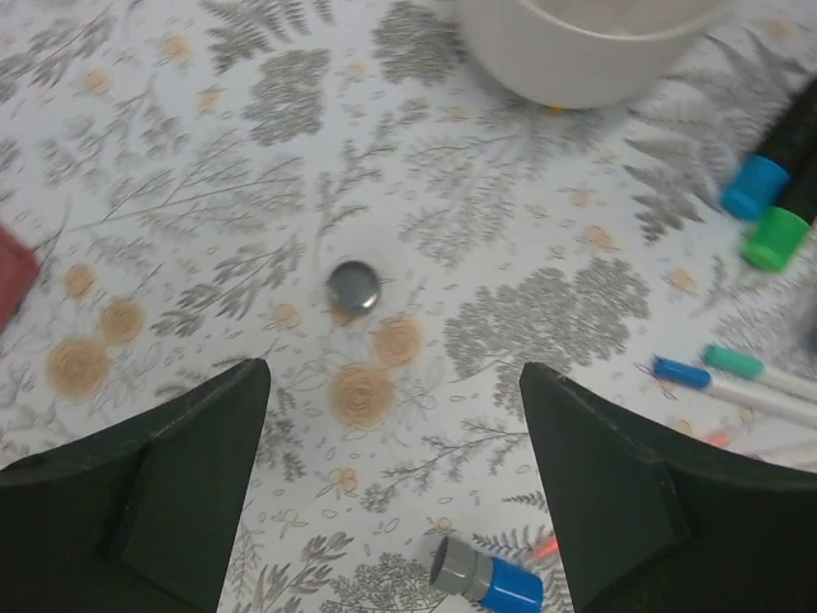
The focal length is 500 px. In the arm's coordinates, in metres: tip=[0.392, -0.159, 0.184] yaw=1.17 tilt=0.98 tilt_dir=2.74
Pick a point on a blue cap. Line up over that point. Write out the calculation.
Blue cap: at (761, 179)
Where the gripper would land: (398, 368)
Gap right in the image: about 0.221 m
Gap up in the image: about 0.115 m
Image right, in the arm's axes = (cos(yaw), sin(yaw)) = (cos(1.17), sin(1.17)) = (0.390, 0.921)
Image up, in the arm's axes = (-sin(yaw), cos(yaw)) = (-0.921, 0.390)
Move = gap right * image right + gap up * image up = 0.221 * (0.390, 0.921) + 0.115 * (-0.921, 0.390) = (-0.020, 0.248) m
Goal = tip + move = (0.392, -0.159) + (-0.020, 0.248) = (0.372, 0.089) m
Length of the move = sqrt((-0.020)^2 + 0.248^2) = 0.249 m
Already lined up (within 0.02 m)? 0.249 >= 0.02, so no
